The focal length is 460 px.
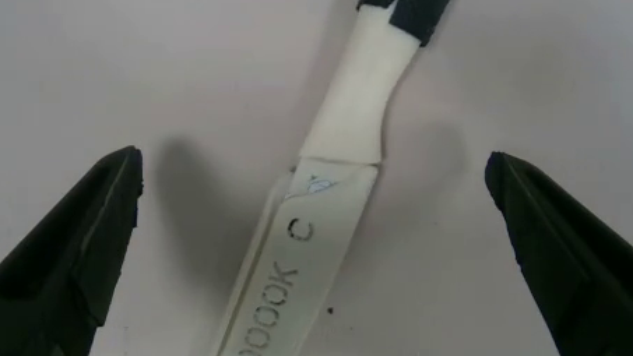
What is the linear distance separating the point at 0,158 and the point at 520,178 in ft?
0.491

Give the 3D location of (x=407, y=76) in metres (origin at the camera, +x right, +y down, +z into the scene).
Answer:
(0.029, -0.033, 0.149)

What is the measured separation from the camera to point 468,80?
5.94 inches

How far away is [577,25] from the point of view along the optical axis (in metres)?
0.155

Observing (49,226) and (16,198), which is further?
(16,198)

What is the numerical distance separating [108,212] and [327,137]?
6.6 centimetres

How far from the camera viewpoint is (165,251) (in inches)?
5.55

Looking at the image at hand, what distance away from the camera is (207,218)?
0.466 feet

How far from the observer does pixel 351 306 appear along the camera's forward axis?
0.487ft

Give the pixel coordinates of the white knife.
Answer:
(319, 204)

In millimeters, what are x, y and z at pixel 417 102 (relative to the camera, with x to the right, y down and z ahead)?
(32, -24, 149)

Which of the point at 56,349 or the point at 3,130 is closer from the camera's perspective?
the point at 56,349

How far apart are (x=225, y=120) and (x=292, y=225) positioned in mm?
39

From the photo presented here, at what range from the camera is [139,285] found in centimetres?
14.0

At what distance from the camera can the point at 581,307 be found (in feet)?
0.296

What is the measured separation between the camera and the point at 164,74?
5.55 inches

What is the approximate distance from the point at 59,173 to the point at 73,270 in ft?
0.231
